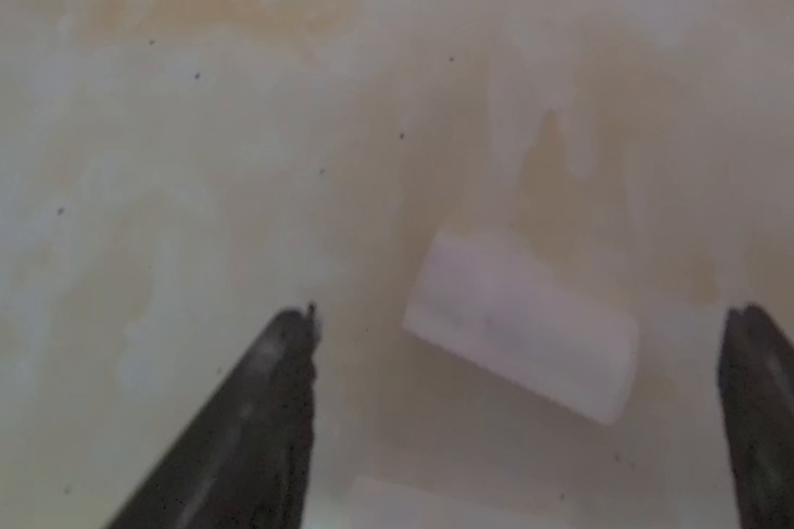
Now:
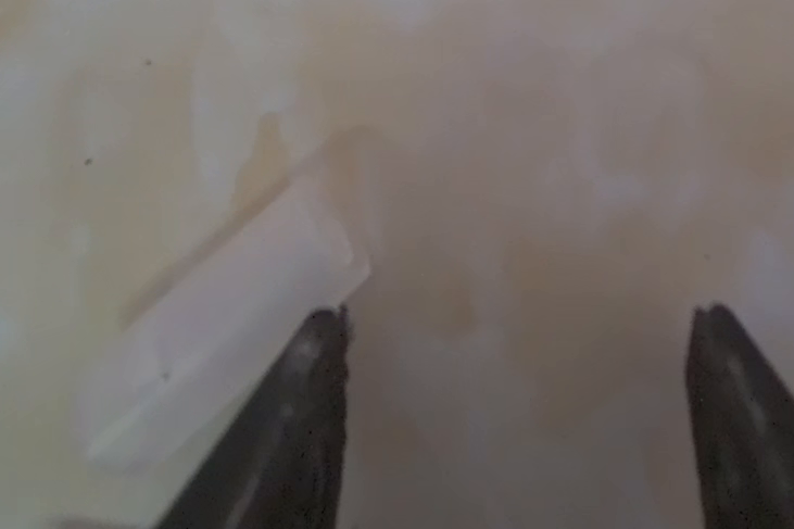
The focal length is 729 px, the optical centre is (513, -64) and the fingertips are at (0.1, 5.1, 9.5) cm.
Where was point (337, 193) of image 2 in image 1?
[606, 180]
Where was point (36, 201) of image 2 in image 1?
[359, 163]
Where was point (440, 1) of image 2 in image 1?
[692, 30]
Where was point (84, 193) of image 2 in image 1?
[398, 161]
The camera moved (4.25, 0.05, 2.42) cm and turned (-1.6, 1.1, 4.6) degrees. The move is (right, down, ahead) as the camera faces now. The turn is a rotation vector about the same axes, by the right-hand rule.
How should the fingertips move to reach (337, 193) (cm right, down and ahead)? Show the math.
Same point in image 1: (606, 180)
Lens distortion: small
Without the rotation = (606, 180) rotated by (1.6, -1.1, -4.6) degrees = (609, 149)
Parallax in x = 609 - 337 = 272 px
Pixels from centre = 609 - 513 = 96 px
Depth = (focal length · move right - pixels from centre · move ahead) / parallax = (729 · 4.25 - 96 · 2.42) / 272 = (3098.25 - 232.32) / 272 = 2865.93 / 272 = 10.5 cm
Right of the camera ≈ -2.6 cm
Down from the camera ≈ 3.5 cm
Offset = (right, down, depth) - fingertips = (-2.6, 3.5, 10.5) - (0.1, 5.1, 9.5) = (-2.7, -1.6, 1.0) cm
Is that point where the fingertips would close? no
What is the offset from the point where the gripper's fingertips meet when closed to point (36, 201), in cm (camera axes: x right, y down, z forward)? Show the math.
Same point in image 1: (359, 163)
Lens distortion: small
Without the rotation = (359, 163) rotated by (1.6, -1.1, -4.6) degrees = (364, 154)
Parallax in x = 364 - 36 = 328 px
Pixels from centre = 364 - 513 = -149 px
Depth = (focal length · move right - pixels from centre · move ahead) / parallax = (729 · 4.25 - (-149) · 2.42) / 328 = (3098.25 - (-360.58)) / 328 = 3458.83 / 328 = 10.5 cm
Right of the camera ≈ -6.9 cm
Down from the camera ≈ 3.6 cm
Offset = (right, down, depth) - fingertips = (-6.9, 3.6, 10.5) - (0.1, 5.1, 9.5) = (-7.0, -1.5, 1.0) cm
Is that point where the fingertips would close? no
